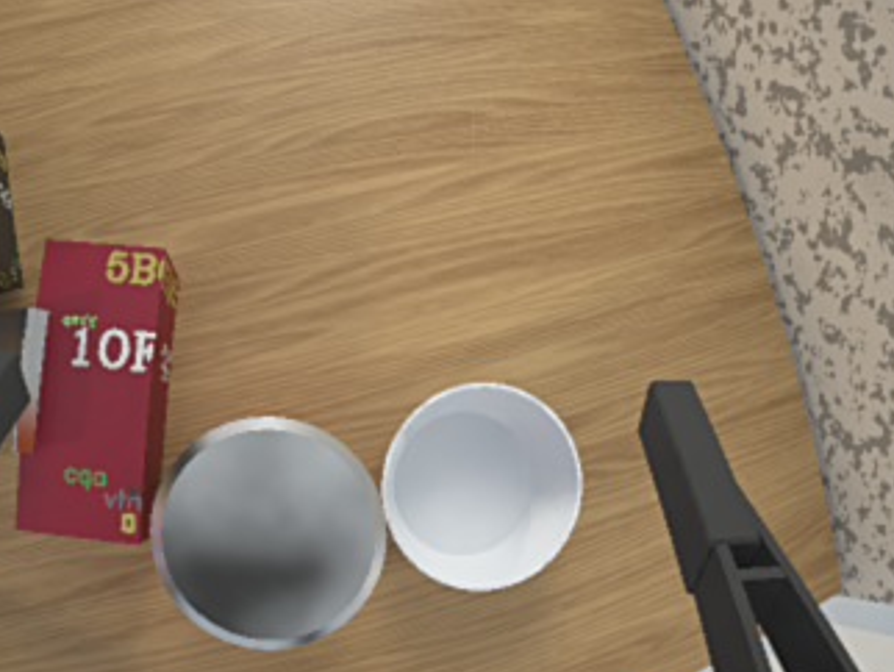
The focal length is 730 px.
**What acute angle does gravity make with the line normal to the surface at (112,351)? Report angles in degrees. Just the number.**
0

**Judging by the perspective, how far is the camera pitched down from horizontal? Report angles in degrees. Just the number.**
73

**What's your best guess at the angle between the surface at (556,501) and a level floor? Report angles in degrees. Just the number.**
75

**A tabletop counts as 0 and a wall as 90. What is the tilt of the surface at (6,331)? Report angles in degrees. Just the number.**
43

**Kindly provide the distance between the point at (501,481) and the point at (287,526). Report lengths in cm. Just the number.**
14.9

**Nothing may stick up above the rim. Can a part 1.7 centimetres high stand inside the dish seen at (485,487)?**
yes

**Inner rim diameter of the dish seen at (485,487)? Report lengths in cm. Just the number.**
8.6

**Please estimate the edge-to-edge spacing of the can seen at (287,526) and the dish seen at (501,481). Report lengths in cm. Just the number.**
1.0

